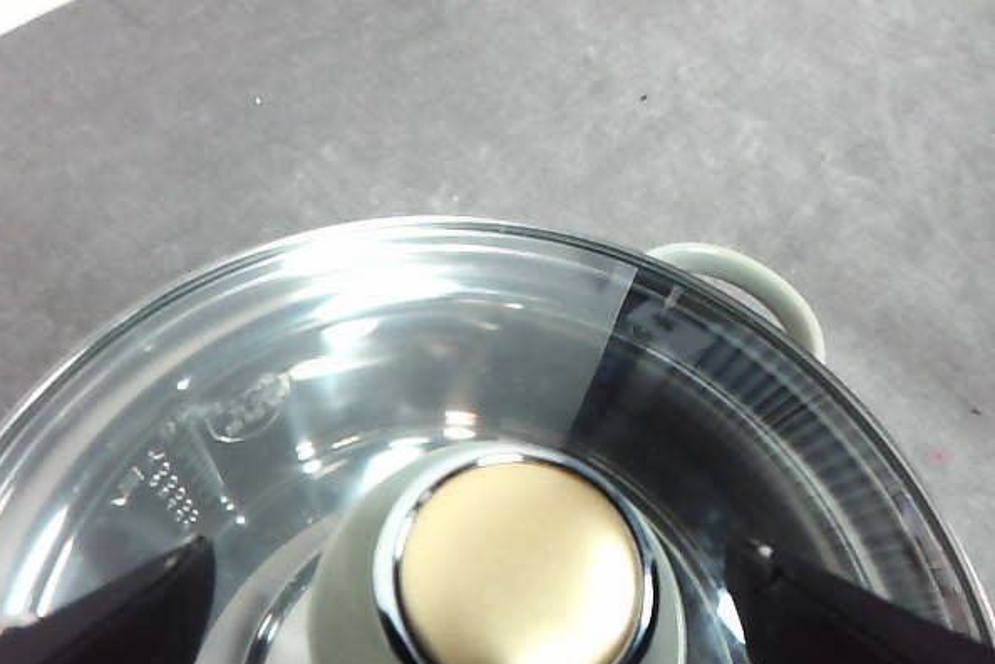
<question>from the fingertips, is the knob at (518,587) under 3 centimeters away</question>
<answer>yes</answer>
